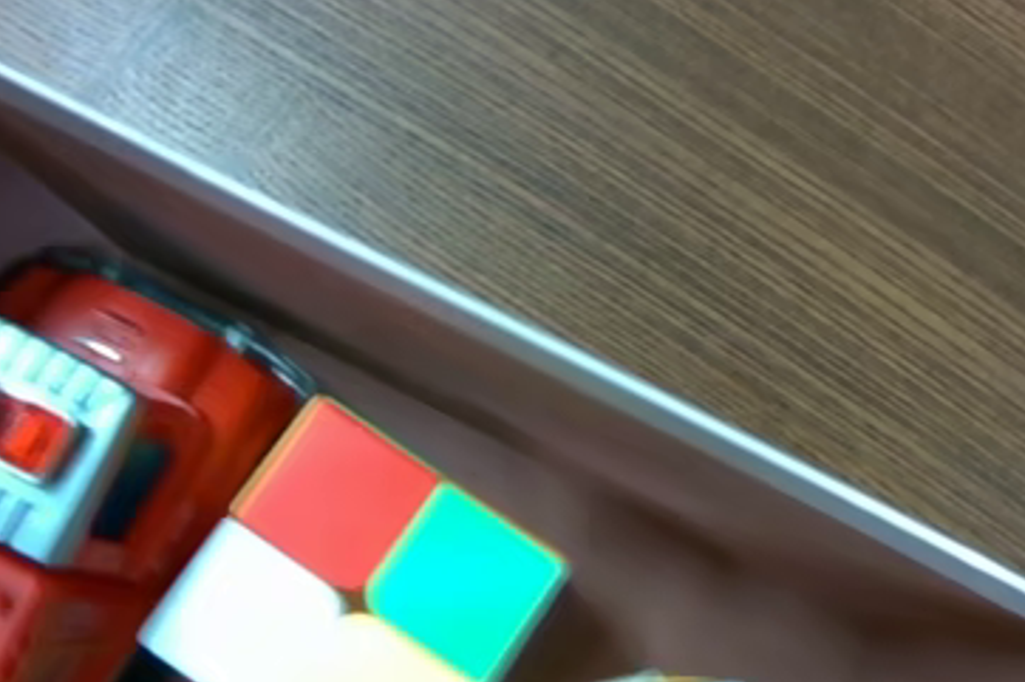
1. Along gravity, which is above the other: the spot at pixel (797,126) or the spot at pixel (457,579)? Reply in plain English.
Of the spot at pixel (797,126) and the spot at pixel (457,579), the spot at pixel (457,579) is higher.
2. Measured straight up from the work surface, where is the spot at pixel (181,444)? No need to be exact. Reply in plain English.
Relative to the work surface, the height of the spot at pixel (181,444) is 5 cm.
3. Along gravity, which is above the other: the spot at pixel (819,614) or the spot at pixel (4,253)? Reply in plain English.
The one that's higher is the spot at pixel (4,253).
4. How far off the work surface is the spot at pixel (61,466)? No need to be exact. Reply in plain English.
The spot at pixel (61,466) is 7 cm above the work surface.
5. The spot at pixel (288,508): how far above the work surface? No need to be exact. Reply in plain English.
Relative to the work surface, the height of the spot at pixel (288,508) is 5 cm.
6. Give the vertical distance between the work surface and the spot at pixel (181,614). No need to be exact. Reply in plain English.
Measured up from the work surface, the spot at pixel (181,614) is at 5 cm.
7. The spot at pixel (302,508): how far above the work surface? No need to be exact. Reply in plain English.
The spot at pixel (302,508) is 5 cm above the work surface.
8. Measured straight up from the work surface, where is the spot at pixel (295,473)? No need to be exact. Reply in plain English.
The spot at pixel (295,473) is 5 cm above the work surface.
